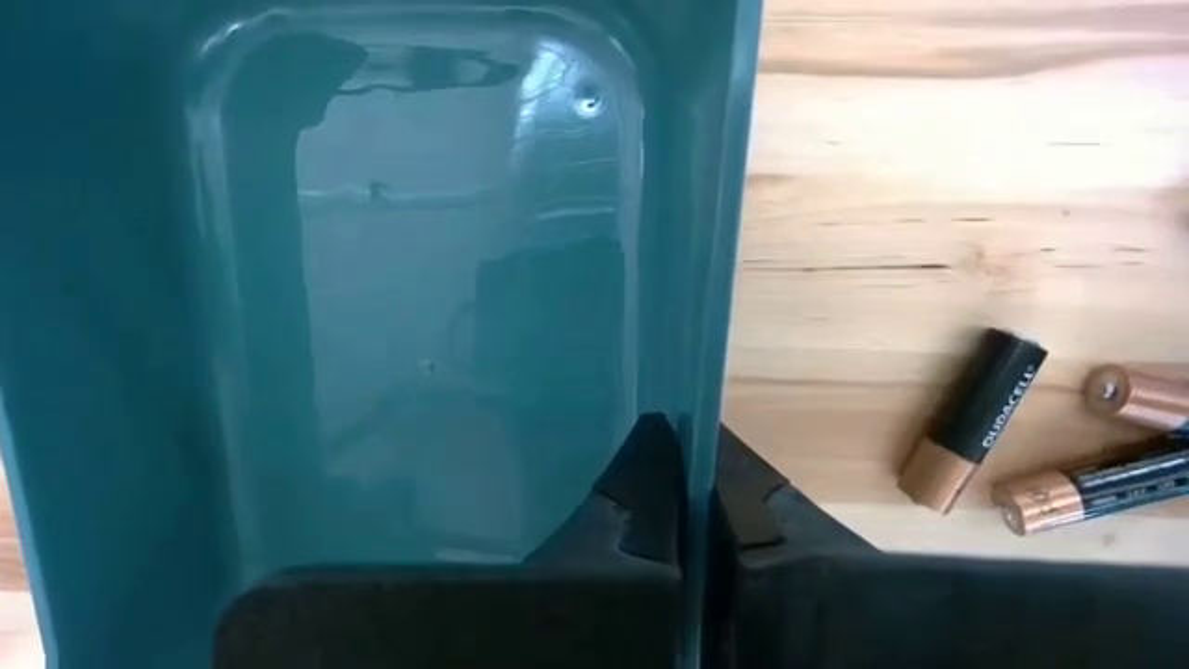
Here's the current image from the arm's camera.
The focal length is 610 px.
* **real length of the black-and-copper battery at (1000, 370) (mm):** 47
* **the black-and-copper battery at (1000, 370) z-depth (mm):** 146
